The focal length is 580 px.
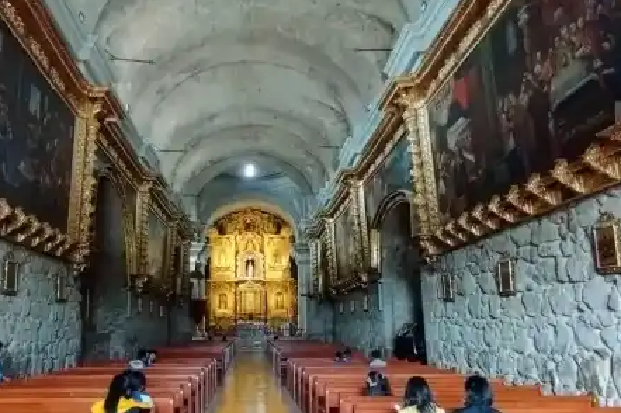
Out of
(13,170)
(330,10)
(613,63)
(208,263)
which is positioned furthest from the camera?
(208,263)

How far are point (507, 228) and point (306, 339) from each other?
19469mm

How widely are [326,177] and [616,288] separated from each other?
1685 cm

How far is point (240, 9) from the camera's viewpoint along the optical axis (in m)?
13.8

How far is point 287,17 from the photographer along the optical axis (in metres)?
14.0

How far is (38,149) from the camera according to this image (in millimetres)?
8299

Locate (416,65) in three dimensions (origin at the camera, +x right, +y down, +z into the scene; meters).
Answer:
(1.80, -2.48, 10.59)

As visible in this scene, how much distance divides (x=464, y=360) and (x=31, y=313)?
677cm

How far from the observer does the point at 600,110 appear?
568 cm

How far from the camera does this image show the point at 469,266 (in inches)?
368

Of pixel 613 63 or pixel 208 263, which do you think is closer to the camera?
pixel 613 63

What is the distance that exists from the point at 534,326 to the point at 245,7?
983 cm

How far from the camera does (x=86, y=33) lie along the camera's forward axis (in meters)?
10.2

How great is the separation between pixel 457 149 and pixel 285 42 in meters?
7.52

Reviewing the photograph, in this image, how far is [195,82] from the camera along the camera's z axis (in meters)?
17.4

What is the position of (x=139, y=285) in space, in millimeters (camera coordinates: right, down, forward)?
(-4893, 2264, 15980)

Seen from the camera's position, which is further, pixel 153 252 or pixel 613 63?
pixel 153 252

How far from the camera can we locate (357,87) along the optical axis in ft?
50.9

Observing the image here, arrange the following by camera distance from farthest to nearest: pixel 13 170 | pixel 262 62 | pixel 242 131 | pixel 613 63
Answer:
1. pixel 242 131
2. pixel 262 62
3. pixel 13 170
4. pixel 613 63

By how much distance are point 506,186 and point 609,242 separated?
81.5 inches

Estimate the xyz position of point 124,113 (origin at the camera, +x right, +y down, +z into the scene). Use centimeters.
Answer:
(-416, -208, 1247)

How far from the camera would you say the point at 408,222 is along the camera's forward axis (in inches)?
613

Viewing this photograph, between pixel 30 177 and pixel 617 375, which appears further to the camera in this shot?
pixel 30 177
